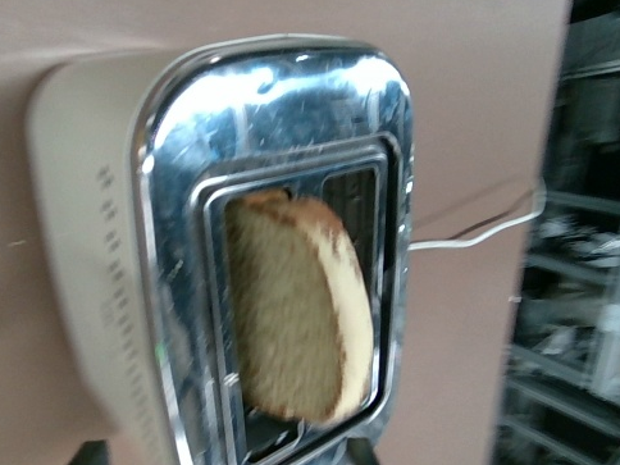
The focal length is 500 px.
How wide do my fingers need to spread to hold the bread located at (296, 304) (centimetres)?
roughly 5.7 cm
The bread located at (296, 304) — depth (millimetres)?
I'd say 194 mm.
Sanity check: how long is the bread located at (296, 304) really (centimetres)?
My estimate is 10.2 cm.
